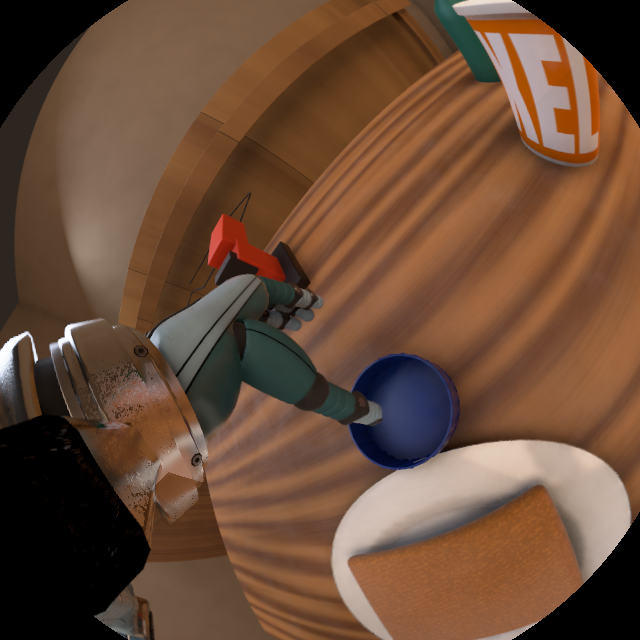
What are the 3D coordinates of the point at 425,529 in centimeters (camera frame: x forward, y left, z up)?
(9.9, -7.6, -15.2)

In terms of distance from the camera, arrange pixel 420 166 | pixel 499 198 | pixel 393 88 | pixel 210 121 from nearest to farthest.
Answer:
1. pixel 499 198
2. pixel 420 166
3. pixel 210 121
4. pixel 393 88

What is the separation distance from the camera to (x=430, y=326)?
15.8cm

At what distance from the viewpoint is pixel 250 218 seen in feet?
3.473

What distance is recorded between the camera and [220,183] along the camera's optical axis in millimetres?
870

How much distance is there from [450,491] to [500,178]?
10.00 inches

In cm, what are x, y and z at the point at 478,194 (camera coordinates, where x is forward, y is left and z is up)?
(14.5, -14.3, 11.3)

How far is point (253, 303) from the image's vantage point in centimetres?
9.7

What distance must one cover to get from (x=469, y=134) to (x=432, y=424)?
0.996 feet

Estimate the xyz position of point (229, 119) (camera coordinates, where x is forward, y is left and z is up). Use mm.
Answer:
(551, 337, 746)

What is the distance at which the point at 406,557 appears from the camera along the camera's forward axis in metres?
0.081

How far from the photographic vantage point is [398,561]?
8.2 centimetres

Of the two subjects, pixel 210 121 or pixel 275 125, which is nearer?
pixel 210 121

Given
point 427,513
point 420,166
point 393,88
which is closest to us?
point 427,513

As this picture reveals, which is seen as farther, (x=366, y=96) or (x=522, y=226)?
(x=366, y=96)

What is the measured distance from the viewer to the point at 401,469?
11.6cm

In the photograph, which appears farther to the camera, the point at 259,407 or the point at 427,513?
the point at 259,407

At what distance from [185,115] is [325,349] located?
147.8 cm

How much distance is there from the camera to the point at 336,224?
28.0 centimetres

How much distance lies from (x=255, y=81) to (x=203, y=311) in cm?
119.3

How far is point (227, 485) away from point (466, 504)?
0.386 metres

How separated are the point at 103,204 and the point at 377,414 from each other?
1.742m

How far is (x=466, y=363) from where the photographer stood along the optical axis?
130 mm
